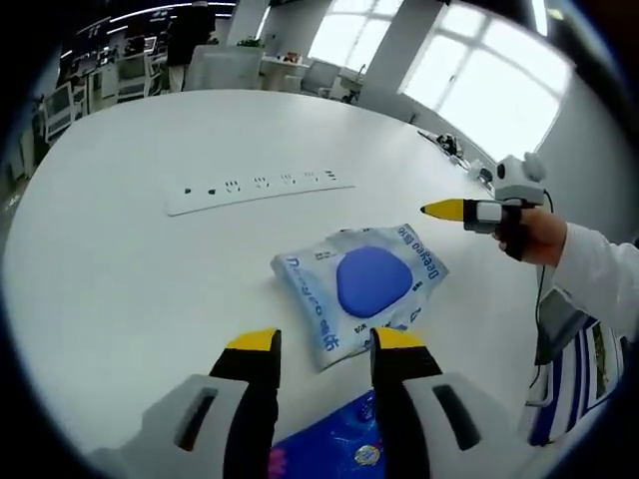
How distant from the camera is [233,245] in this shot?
7.96 inches

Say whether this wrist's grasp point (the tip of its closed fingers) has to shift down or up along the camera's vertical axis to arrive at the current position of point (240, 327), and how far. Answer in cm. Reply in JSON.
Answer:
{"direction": "down", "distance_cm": 2.5}

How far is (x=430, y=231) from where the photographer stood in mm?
363

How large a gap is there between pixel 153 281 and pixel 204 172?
0.174 m

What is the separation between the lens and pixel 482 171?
1.053 meters

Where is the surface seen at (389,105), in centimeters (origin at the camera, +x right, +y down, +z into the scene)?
(49.3, -101.8, 133.4)

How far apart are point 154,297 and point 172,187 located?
15.3cm

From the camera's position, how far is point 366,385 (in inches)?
6.10

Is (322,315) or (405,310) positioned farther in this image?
(405,310)

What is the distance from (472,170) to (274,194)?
1198 millimetres

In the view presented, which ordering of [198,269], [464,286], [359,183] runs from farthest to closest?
[359,183], [464,286], [198,269]

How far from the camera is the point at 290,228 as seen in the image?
245mm

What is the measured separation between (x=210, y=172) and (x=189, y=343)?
22.8cm

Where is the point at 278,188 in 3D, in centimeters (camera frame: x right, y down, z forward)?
(-6.6, -6.9, 28.3)

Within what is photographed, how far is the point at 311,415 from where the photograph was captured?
124mm

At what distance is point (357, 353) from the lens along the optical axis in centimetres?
17.4

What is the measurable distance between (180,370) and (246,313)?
8.1 cm

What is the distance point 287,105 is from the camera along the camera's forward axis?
56.4 cm

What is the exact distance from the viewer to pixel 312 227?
259 mm

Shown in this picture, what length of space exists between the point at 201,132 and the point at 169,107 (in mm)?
229

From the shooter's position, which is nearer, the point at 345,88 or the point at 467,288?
the point at 467,288

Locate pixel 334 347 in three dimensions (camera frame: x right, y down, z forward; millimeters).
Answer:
(8, 93, 161)

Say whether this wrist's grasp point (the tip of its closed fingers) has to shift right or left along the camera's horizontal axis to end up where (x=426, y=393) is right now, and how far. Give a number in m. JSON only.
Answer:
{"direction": "right", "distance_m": 0.039}

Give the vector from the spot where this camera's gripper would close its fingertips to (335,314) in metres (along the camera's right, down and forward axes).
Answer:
(0.012, 0.020, 0.060)

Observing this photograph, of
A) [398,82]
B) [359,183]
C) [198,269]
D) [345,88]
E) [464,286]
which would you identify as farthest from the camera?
[345,88]

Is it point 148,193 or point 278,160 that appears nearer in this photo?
point 148,193

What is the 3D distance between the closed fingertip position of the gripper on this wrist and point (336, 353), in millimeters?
59
